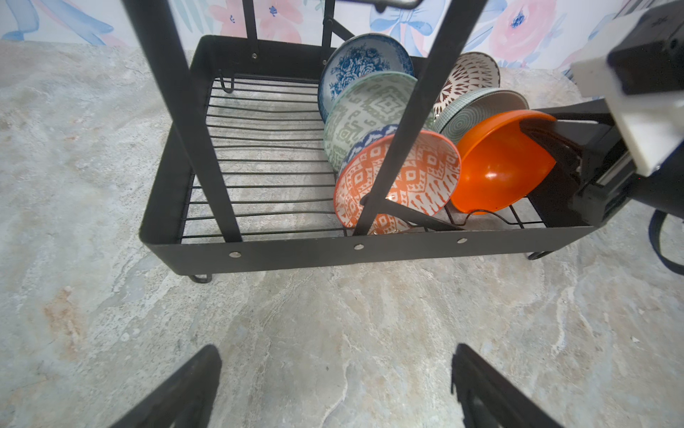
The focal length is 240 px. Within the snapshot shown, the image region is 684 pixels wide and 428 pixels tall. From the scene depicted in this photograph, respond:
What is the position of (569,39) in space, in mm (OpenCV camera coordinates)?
(536, -385, 551)

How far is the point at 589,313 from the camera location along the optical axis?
26.6 cm

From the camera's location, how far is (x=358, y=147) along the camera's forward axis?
191 mm

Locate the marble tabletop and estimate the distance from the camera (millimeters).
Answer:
(333, 315), 222 millimeters

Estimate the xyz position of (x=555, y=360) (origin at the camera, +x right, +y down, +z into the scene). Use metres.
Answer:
(0.214, 0.128, 0.233)

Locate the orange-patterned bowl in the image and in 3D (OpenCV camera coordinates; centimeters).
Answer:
(426, 174), at (9.3, -4.3, 24.8)

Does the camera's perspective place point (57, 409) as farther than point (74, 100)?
No

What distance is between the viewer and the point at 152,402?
65mm

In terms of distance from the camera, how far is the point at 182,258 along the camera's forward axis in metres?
0.17

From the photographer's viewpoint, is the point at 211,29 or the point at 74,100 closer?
the point at 74,100

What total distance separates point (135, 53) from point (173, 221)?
13.69 inches

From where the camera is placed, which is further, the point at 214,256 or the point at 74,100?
the point at 74,100

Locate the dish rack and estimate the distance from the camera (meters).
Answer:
(296,255), 0.194 meters

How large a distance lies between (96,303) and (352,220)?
23.0 centimetres

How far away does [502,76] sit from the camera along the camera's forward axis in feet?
1.76

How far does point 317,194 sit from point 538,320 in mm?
270

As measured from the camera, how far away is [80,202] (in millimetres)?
238

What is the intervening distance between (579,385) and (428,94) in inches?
11.80

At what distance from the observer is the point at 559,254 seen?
30.2 cm

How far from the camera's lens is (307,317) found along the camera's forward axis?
0.22 metres
